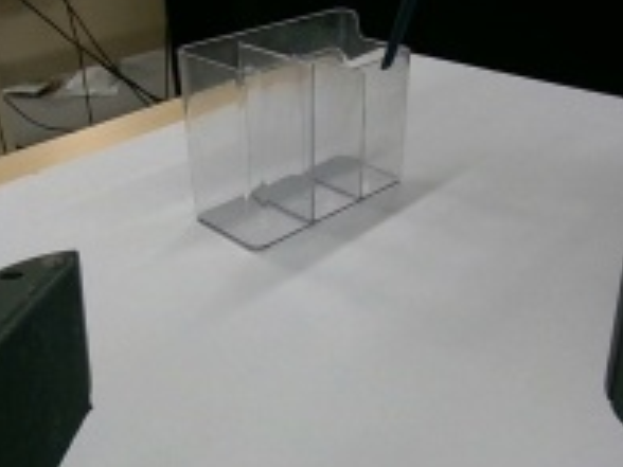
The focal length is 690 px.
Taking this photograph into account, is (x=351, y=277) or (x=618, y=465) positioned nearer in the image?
(x=618, y=465)

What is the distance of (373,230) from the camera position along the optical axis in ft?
1.301

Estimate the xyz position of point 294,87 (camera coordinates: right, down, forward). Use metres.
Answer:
(-0.009, -0.073, 0.343)

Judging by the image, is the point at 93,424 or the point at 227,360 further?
the point at 227,360

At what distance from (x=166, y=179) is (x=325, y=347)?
0.666 ft

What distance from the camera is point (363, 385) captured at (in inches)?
11.20

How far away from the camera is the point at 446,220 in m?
0.406

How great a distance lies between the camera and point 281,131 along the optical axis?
34.9 centimetres

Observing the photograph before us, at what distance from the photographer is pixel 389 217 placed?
16.10 inches

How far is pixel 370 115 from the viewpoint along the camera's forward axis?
0.399 m

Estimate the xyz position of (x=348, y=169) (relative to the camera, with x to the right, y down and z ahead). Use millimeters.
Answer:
(21, -37, 402)

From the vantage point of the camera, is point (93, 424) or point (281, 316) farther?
point (281, 316)

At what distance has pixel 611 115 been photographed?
0.555 meters

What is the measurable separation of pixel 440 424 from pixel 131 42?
1567 mm

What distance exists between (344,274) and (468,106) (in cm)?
28.0

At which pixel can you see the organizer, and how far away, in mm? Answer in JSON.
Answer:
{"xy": [297, 122], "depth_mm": 355}

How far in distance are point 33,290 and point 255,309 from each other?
24.9 cm

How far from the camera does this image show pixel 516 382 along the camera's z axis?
0.286 meters
